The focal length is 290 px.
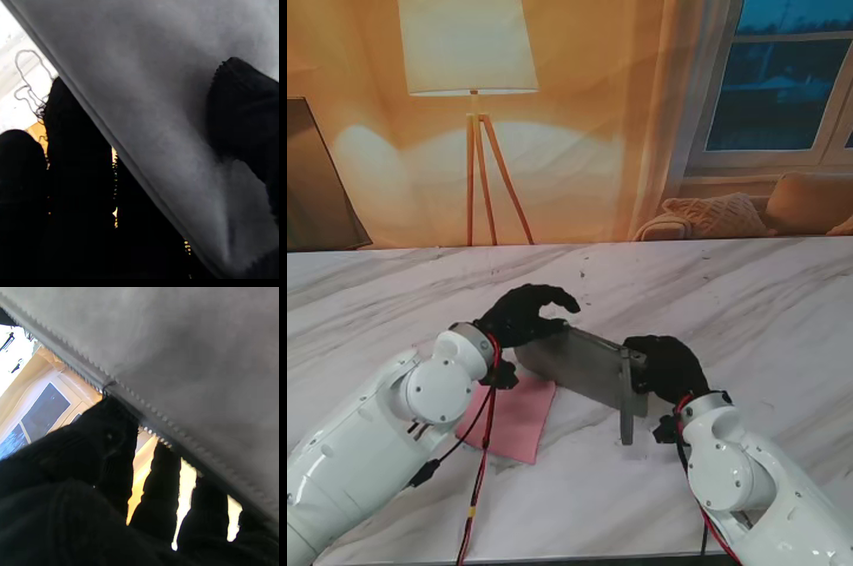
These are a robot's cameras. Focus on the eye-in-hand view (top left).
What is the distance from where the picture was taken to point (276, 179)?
0.065m

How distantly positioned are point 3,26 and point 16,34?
0.068 ft

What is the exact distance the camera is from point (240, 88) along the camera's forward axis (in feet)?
0.274

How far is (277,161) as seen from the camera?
6.5cm

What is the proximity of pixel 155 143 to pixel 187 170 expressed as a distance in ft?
0.040

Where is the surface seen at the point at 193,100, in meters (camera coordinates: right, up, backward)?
(0.018, 0.013, -0.095)

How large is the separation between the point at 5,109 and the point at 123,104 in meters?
0.322

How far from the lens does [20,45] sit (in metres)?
0.242

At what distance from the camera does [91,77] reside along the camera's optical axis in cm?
8.4

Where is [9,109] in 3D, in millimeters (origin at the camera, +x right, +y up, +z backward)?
(-164, 38, -371)

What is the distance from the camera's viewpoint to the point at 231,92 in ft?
0.279

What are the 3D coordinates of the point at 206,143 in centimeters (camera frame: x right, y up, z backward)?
(2.1, -0.1, -9.2)

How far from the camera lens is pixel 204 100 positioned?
0.097 meters

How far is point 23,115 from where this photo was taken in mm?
437

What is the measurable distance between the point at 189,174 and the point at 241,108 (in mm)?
24

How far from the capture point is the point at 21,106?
1.289 feet
